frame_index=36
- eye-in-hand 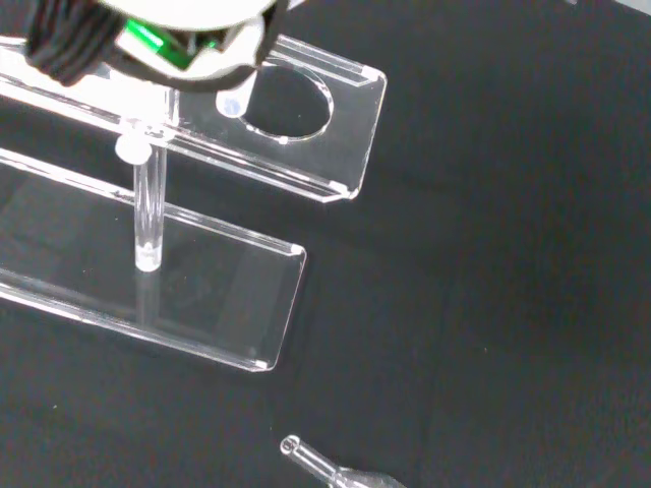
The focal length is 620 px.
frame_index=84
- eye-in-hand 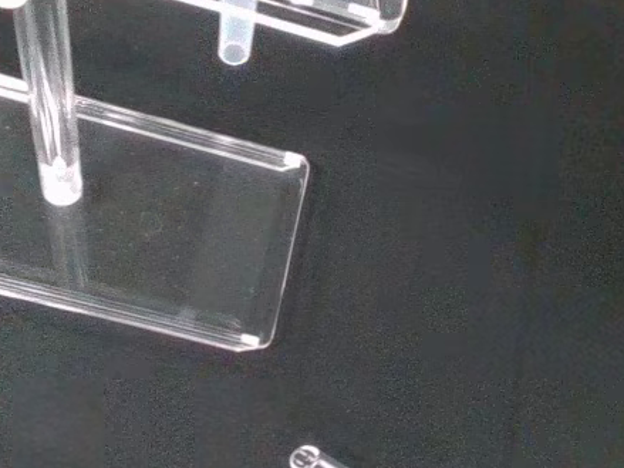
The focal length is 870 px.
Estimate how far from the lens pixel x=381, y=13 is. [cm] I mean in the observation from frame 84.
Maybe 20.3 cm.
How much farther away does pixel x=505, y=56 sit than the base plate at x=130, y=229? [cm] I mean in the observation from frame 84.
That's about 9.2 cm.
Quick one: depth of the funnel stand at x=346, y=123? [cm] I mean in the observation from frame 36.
The camera is 27.0 cm from the funnel stand at x=346, y=123.
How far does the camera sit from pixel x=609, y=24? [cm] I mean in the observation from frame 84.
Somewhere near 49.0 cm.
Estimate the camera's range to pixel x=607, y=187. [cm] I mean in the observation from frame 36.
The camera is 57.5 cm from pixel x=607, y=187.
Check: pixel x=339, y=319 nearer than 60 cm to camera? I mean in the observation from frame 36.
Yes.
